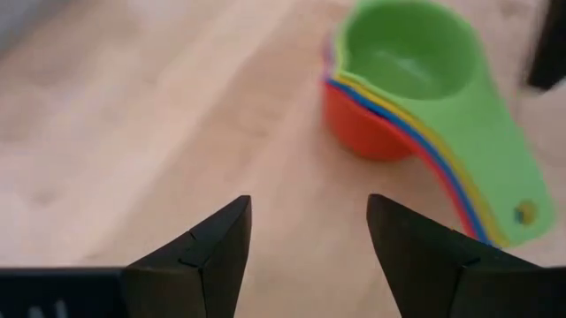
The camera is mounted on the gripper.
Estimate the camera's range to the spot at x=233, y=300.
Approximately 0.083 m.

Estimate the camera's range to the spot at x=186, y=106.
Approximately 0.200 m.

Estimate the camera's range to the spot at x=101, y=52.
Approximately 0.219 m.

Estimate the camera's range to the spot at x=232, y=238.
Approximately 0.079 m.

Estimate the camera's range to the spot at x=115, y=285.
Approximately 0.035 m.

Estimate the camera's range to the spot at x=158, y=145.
Approximately 0.187 m.

